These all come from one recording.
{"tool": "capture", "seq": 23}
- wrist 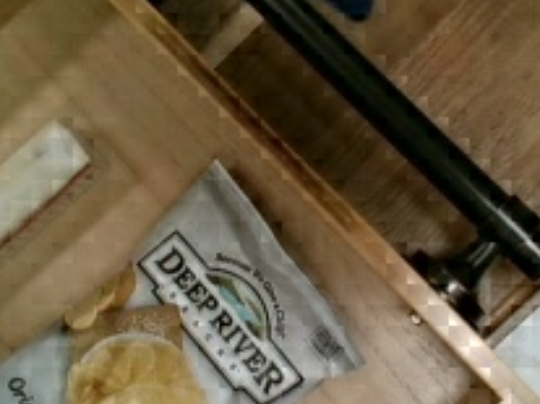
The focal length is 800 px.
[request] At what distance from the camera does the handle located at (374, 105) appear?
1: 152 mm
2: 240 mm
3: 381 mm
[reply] 3
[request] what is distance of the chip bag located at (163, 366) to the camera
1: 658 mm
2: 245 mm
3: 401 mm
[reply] 3
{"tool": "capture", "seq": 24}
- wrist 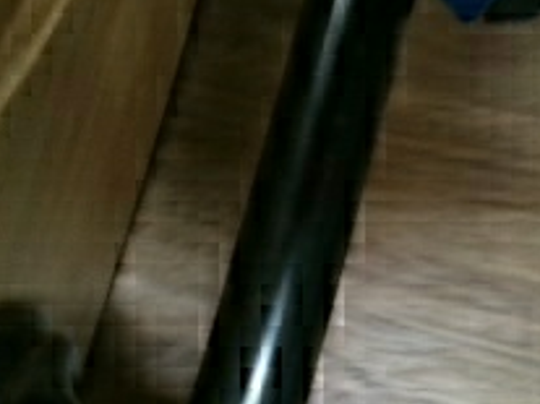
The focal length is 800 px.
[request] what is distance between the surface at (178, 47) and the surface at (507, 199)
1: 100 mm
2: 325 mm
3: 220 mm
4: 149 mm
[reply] 1
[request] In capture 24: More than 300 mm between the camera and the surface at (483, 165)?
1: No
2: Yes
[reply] 1
